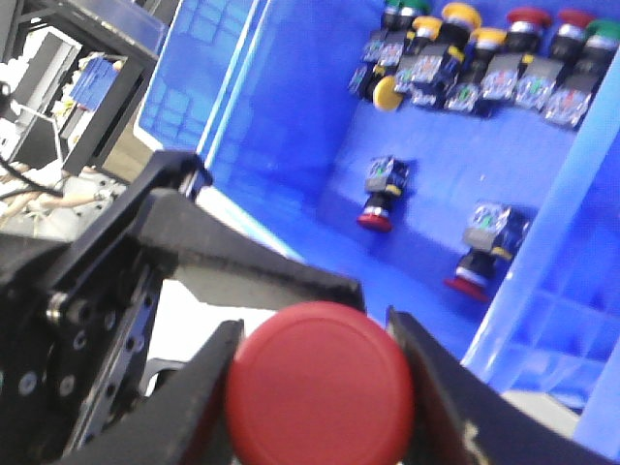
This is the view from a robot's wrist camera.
The straight-line distance between the dark red domed push button at x=321, y=383 and the spot at pixel x=447, y=210 is 0.392 m.
The range offset of the spot at pixel x=417, y=205 beyond the spot at pixel x=448, y=317 is 0.072 m.
Of the pair the spot at pixel x=590, y=253 and the dark red domed push button at x=321, y=383, the one farther out is the spot at pixel x=590, y=253.
Of the pair the spot at pixel x=553, y=378 and the spot at pixel x=349, y=440, the one farther out is the spot at pixel x=553, y=378.
